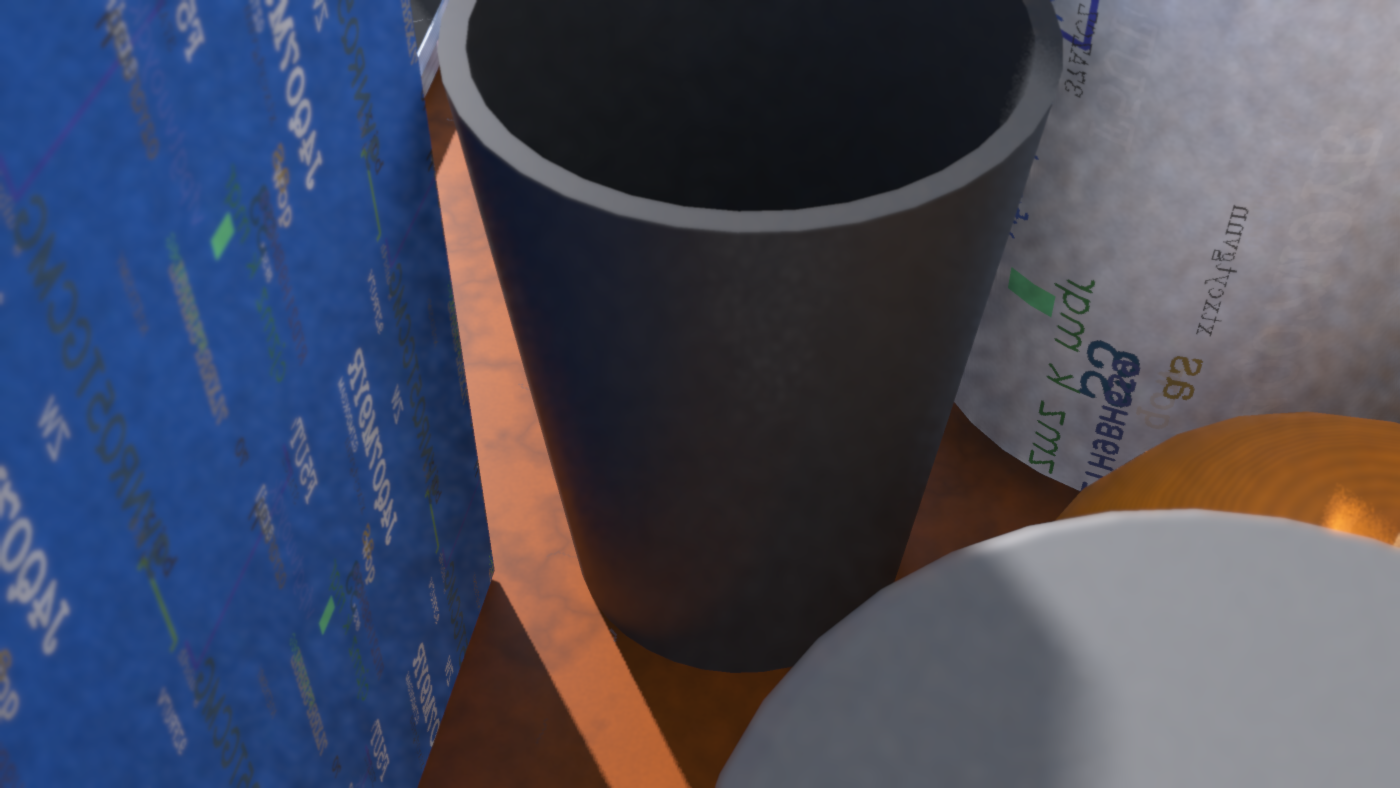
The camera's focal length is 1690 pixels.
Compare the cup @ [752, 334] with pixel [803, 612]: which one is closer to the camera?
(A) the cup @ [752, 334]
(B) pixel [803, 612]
A
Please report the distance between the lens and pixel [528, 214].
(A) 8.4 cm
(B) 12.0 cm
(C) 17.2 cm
C
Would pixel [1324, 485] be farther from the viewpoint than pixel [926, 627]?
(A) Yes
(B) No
A
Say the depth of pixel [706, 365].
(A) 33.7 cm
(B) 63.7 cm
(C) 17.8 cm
C
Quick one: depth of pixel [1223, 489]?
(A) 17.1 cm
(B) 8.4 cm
A
